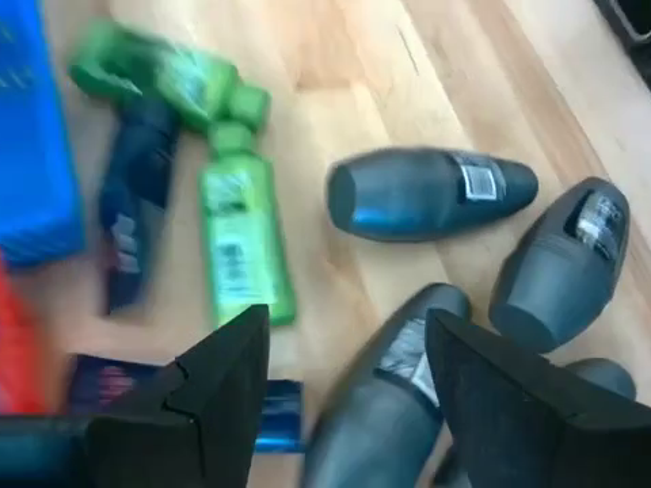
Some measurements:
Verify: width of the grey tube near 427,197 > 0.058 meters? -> No
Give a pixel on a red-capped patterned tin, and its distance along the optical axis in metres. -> Not found
